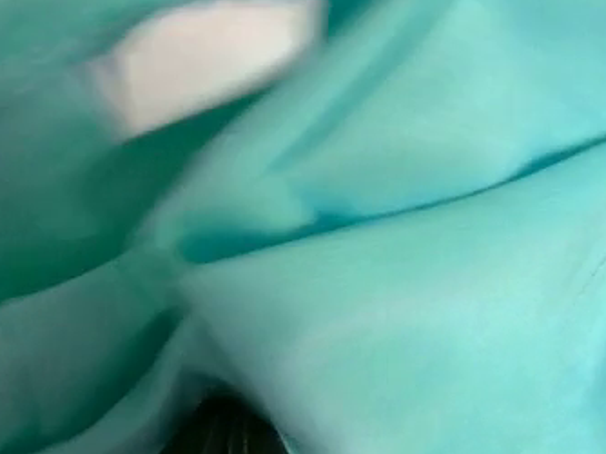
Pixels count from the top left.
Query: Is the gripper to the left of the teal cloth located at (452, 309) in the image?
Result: Yes.
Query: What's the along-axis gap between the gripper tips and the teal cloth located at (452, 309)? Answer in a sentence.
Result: Only counting the approach direction, the teal cloth located at (452, 309) is forward of the fingertip plane by 1.0 inches.
